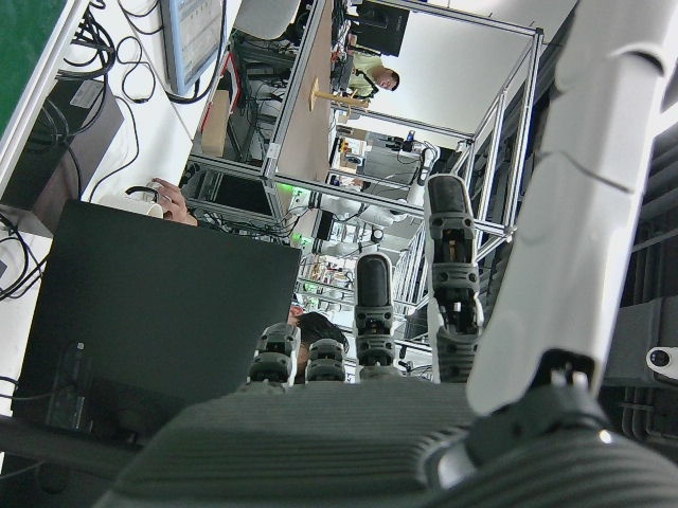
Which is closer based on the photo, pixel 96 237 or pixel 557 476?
pixel 557 476

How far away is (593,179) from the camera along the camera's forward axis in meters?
0.08

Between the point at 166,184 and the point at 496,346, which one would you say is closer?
the point at 496,346

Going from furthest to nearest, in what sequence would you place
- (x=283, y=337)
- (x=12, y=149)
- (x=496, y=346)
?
(x=12, y=149)
(x=283, y=337)
(x=496, y=346)

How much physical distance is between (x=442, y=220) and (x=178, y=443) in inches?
6.37

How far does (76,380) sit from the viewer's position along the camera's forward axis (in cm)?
61.5

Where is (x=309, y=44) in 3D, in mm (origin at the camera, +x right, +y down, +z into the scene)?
(-157, -1094, 2523)

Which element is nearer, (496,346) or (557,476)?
(557,476)

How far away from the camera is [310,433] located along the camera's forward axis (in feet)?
0.27

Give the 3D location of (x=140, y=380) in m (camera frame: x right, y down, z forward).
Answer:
(-0.249, 0.153, 0.612)

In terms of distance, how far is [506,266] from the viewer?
0.09 meters

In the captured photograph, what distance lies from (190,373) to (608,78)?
60.4 cm

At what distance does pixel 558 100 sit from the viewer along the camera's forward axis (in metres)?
0.09

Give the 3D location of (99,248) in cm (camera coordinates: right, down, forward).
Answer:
(-30.4, -1.2, 61.9)

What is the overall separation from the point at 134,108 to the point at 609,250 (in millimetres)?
999

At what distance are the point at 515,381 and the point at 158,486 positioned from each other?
0.06 meters

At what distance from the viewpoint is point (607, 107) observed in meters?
0.08

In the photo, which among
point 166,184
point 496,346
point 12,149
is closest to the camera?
point 496,346

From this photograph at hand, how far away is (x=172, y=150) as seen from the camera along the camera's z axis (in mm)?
1141

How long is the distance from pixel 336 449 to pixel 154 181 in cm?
107.3

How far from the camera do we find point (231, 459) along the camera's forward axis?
7.7 cm

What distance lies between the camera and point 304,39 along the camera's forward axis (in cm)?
252.4

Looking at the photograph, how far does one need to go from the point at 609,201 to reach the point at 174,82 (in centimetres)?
111.2
